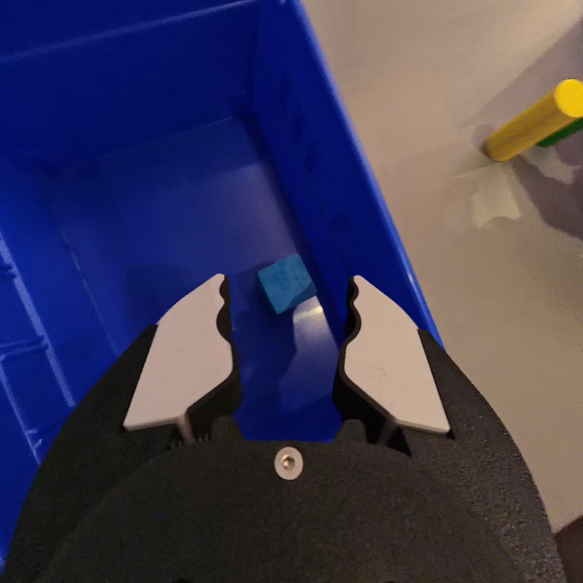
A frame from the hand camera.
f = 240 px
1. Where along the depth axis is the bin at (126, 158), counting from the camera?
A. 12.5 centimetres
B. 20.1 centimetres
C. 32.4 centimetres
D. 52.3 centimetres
B. 20.1 centimetres
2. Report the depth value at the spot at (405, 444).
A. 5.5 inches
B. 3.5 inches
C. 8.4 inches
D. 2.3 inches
D. 2.3 inches
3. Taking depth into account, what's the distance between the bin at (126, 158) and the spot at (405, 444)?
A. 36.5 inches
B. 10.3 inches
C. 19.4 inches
B. 10.3 inches
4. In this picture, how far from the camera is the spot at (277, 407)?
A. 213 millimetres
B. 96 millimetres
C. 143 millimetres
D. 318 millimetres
A. 213 millimetres
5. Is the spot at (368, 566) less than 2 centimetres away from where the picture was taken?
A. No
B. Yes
A. No
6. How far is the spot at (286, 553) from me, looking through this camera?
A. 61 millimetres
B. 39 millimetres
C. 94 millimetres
B. 39 millimetres
